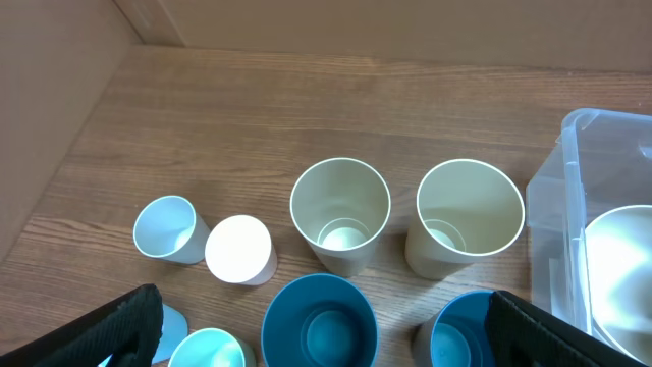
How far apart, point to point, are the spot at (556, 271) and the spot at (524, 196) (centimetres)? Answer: My estimate is 11.7 centimetres.
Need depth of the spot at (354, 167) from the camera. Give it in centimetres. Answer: Depth: 31.9 centimetres.
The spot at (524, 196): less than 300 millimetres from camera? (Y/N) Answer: N
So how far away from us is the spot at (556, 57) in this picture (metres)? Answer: Maybe 0.532 metres.
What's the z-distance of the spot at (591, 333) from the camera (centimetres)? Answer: It's roughly 26.2 centimetres from the lens.
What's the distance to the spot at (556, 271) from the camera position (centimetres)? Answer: It's roughly 37.9 centimetres from the lens.
